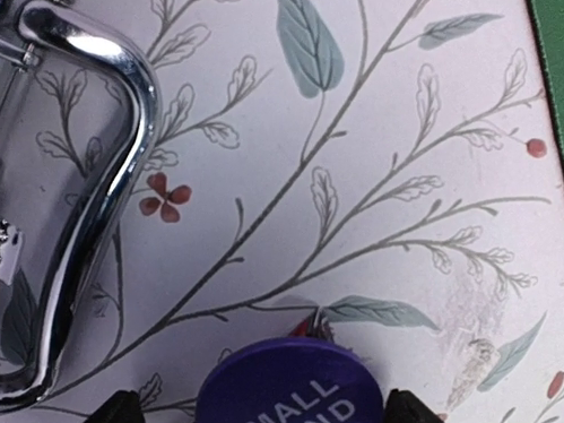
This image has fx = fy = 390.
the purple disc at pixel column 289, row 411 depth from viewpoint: 3.2 in.
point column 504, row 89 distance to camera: 3.5 in.
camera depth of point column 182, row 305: 3.6 in.
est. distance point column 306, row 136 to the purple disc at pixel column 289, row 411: 2.5 in.
